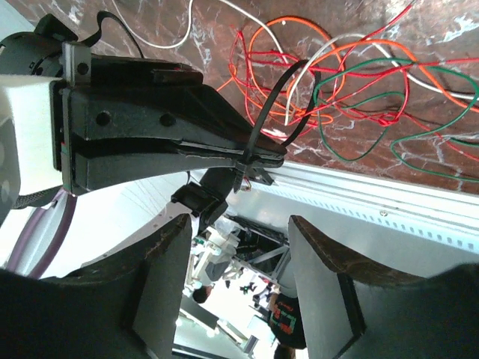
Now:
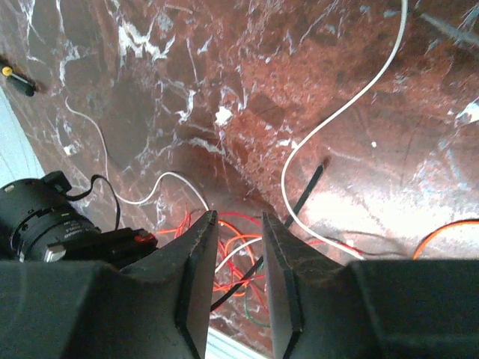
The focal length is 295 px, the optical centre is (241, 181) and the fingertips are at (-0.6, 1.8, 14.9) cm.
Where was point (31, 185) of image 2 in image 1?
[23, 39]
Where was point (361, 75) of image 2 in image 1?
out of view
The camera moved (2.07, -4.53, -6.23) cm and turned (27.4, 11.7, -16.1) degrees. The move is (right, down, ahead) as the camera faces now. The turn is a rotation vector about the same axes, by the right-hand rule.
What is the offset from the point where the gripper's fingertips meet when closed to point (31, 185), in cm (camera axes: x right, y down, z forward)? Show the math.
Match in image 1: (23, 39)
Lens distortion: small
Corrected for the turn = (23, 39) rotated by (-27.4, -11.7, 16.1) degrees = (-8, 117)
Disparity in y = 117 − 185 = -68 px
Pixels from centre = 117 − 181 = -64 px
Depth = (focal length × move down − pixels from centre × move ahead) / disparity = (295 × (-4.53) − (-64) × (-6.23)) / (-68) = (-1336.35 − 398.72) / (-68) = -1735.07 / (-68) = 25.5 cm
Right of the camera ≈ -18.4 cm
Down from the camera ≈ 0.4 cm
Offset = (right, down, depth) − fingertips = (-18.4, 0.4, 25.5) − (-0.6, 1.8, 14.9) = (-17.8, -1.4, 10.6) cm
Between the fingers? no
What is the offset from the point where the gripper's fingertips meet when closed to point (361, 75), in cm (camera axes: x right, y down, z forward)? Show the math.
Match in image 1: out of view, so can't triangulate
Estimated depth ≈ 17.3 cm
Right of the camera = (x − centre x) × depth / focal length = (361 − 241) × 17.3 / 295 = 7.0 cm
Down from the camera = (y − centre y) × depth / focal length = (75 − 181) × 17.3 / 295 = -6.2 cm
Offset = (right, down, depth) − fingertips = (7.0, -6.2, 17.3) − (-0.6, 1.8, 14.9) = (7.6, -8.0, 2.4) cm
Between the fingers? no
